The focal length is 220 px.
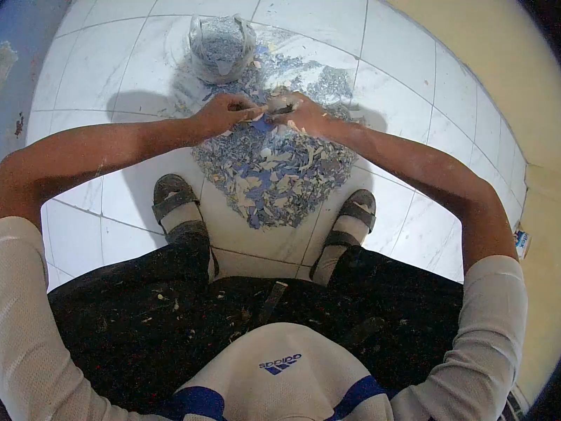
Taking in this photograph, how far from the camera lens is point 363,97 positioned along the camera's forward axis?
18.71 inches

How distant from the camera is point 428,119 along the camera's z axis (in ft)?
1.675

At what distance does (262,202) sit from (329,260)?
0.218 meters

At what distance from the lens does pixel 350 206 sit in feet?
1.741

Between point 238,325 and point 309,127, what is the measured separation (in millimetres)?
327

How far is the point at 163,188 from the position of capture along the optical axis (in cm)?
44.8

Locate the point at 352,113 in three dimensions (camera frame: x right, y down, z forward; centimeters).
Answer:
(18.5, -24.0, 48.1)

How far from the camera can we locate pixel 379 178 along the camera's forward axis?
54.8 centimetres

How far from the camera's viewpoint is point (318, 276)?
1.773 feet

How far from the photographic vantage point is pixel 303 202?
518 millimetres

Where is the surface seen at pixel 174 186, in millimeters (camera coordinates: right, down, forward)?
(-243, -57, 453)

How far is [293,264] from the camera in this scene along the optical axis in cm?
57.9

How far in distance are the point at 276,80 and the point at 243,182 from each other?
0.839 ft

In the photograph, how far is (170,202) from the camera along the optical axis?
45.3 centimetres

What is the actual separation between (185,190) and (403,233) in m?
0.645

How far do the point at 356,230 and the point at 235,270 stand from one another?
332mm

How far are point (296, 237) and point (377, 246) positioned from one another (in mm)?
272

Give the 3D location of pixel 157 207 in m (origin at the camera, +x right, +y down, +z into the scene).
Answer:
(-0.293, -0.009, 0.458)
